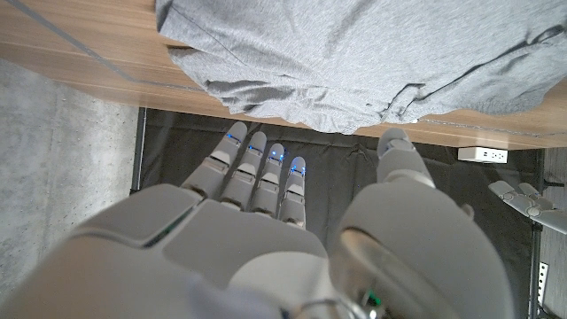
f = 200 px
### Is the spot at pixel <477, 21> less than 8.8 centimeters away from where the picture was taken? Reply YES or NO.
NO.

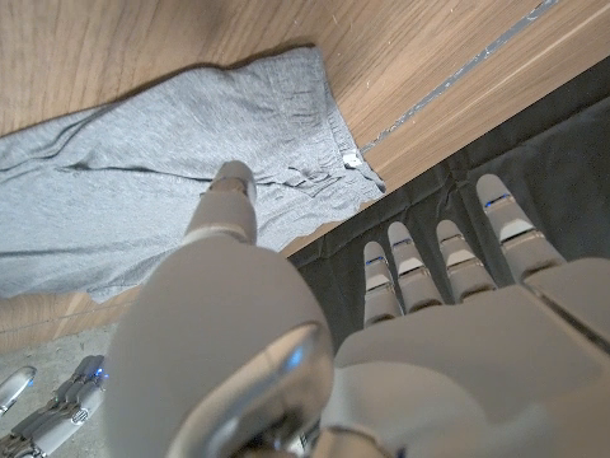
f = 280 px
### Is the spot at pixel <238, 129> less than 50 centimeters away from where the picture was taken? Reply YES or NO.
YES.

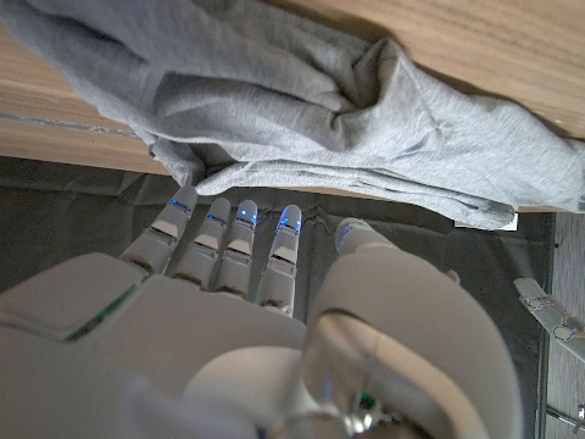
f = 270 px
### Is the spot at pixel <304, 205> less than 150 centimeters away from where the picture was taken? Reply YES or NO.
YES.

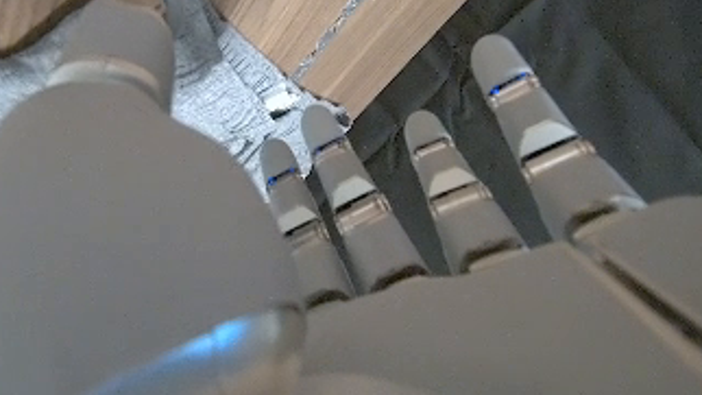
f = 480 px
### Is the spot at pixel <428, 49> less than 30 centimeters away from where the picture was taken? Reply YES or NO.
NO.

